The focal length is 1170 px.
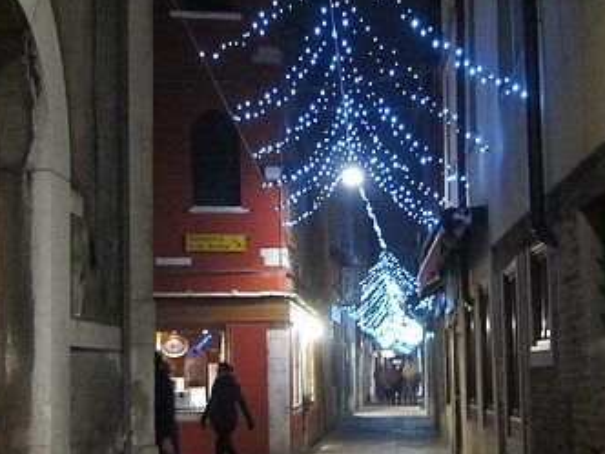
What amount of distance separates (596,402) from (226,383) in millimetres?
9556

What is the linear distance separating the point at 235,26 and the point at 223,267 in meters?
3.89

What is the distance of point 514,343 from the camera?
11452mm

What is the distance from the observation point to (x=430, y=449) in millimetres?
22245

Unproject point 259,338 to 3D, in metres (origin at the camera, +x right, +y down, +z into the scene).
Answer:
(-0.69, 1.81, 18.93)

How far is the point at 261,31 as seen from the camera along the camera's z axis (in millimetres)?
18959

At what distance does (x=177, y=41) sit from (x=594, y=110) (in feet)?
40.4

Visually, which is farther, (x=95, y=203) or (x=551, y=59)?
(x=551, y=59)

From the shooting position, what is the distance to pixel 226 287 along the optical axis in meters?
18.8

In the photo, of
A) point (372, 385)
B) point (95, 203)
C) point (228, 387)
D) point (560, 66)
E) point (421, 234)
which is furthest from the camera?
point (372, 385)

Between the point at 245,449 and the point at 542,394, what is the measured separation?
9.65m

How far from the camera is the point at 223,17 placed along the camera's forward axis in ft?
62.0

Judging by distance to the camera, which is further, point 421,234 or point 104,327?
point 421,234

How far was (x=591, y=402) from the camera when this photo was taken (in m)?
7.70

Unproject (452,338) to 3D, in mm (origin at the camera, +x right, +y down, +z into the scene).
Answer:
(2484, 1835, 19156)

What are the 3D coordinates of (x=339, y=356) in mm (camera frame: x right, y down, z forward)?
(1144, 3944, 35417)

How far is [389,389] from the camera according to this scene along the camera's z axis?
50935 mm

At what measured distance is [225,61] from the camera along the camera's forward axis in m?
18.9

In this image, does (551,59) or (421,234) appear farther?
(421,234)

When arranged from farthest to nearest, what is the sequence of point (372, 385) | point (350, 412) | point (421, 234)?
point (372, 385) > point (350, 412) > point (421, 234)

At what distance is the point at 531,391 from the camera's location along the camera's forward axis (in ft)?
32.9

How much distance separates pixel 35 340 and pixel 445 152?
13748mm

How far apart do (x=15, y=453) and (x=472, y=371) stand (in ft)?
35.8
